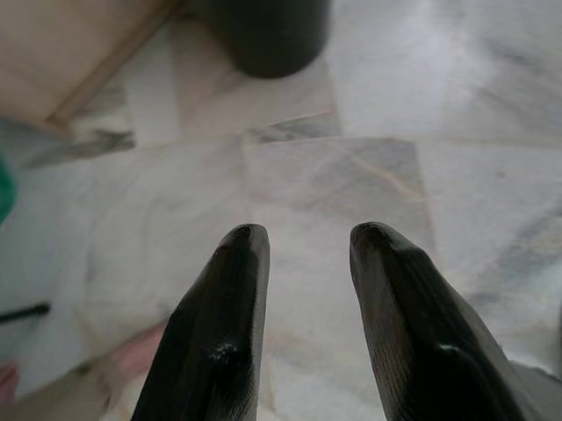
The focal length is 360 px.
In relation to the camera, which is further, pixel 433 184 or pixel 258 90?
pixel 258 90

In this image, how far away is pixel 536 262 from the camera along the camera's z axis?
585mm

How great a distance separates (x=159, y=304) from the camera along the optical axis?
745 mm

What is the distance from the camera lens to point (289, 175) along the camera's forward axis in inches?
27.24

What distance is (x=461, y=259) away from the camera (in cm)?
60.4

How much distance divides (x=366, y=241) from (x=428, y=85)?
0.679 m

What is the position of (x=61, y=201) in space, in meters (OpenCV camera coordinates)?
(-0.512, -0.015, 0.814)

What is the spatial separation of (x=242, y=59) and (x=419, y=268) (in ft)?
2.418

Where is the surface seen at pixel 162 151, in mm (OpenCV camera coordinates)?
(-268, -125, 783)

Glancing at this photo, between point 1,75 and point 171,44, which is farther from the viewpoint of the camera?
point 171,44

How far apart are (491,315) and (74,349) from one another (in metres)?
0.842

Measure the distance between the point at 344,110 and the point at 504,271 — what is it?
15.72 inches

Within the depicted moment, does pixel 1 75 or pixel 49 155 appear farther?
pixel 49 155

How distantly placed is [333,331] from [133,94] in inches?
26.45

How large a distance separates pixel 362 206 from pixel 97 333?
0.630 metres

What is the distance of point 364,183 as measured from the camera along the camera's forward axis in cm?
65.4

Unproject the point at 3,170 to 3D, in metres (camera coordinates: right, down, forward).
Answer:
(-0.665, -0.088, 0.841)

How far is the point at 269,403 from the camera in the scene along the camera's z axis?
62.7 centimetres

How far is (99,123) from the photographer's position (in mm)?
819

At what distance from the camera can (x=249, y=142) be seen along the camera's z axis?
0.741 meters

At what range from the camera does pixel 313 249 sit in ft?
2.142
